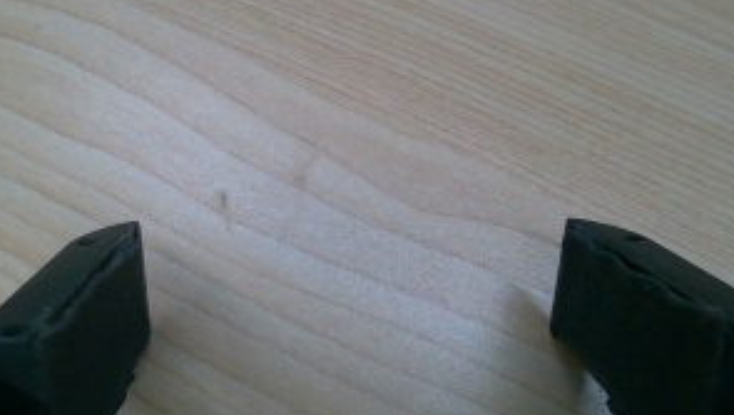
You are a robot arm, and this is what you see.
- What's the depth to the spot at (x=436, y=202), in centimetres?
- 11.9 centimetres.
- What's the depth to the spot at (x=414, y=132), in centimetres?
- 12.8 centimetres.
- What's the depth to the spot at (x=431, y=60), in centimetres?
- 14.0 centimetres.
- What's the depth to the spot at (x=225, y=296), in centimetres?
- 10.3 centimetres.
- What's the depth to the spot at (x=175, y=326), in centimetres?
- 9.9 centimetres.
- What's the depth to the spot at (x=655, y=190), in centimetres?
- 12.7 centimetres.
